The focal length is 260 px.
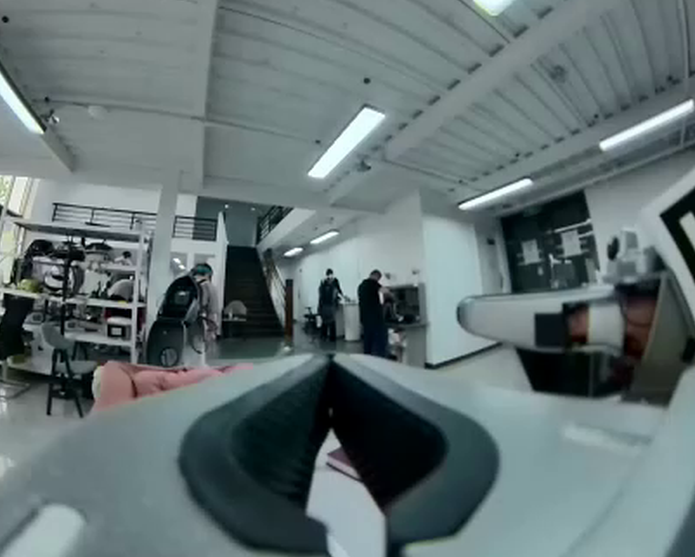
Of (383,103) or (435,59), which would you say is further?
(383,103)

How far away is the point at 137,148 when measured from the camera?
2288mm

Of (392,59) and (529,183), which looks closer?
(392,59)

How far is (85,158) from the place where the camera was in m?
2.242

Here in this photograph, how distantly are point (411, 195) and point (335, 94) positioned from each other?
2.520m

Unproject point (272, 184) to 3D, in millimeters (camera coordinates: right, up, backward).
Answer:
(-1145, 1432, -3729)

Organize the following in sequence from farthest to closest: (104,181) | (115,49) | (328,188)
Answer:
(328,188)
(104,181)
(115,49)

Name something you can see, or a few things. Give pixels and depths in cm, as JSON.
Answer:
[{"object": "chair", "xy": [142, 379], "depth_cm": 85.4}]

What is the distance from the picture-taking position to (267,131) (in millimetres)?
2318

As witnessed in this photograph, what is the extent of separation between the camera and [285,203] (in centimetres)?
388.1

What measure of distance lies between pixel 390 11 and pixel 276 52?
0.851 metres

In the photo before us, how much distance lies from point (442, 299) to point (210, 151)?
12.763 ft

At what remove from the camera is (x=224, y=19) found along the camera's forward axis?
1.028 meters

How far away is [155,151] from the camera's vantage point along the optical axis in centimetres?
241.7

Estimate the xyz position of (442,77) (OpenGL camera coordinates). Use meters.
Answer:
(0.835, 1.607, -1.708)

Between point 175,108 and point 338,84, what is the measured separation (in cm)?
155.1

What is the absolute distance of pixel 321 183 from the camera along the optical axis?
12.450ft

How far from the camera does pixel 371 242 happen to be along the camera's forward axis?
484.2 centimetres
